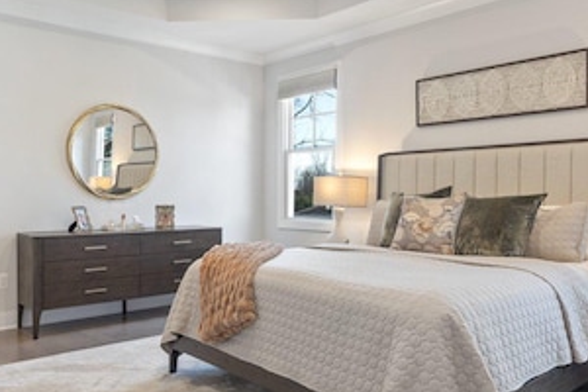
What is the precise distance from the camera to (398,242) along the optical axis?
3.81 metres

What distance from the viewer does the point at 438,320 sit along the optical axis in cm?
205

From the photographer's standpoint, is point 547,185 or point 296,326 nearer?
point 296,326

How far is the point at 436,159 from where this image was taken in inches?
176

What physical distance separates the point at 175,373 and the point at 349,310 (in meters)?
1.53

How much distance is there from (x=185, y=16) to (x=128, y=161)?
147cm

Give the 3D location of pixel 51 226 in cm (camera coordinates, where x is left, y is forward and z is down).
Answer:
(213, 482, 26)

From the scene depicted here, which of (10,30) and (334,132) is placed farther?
(334,132)

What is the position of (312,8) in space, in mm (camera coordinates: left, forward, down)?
(-164, 4869, -1670)

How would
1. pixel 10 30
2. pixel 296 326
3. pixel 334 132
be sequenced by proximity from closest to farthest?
pixel 296 326 < pixel 10 30 < pixel 334 132

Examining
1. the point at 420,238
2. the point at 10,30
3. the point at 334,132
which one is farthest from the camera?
the point at 334,132

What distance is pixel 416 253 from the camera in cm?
356

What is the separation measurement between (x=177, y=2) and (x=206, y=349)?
10.6ft

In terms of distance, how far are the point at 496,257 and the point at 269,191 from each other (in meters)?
3.38

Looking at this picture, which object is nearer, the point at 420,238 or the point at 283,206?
the point at 420,238

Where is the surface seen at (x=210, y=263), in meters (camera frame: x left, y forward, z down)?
(0.48, 3.19, 0.39)

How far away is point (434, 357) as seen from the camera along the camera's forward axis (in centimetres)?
201

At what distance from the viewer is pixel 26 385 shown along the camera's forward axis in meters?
3.17

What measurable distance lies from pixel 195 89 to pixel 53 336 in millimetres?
2778

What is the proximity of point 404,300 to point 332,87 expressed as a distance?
3.69 meters

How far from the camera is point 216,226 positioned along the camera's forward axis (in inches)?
230

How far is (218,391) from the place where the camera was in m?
3.11

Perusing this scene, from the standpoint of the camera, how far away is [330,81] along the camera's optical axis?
556cm
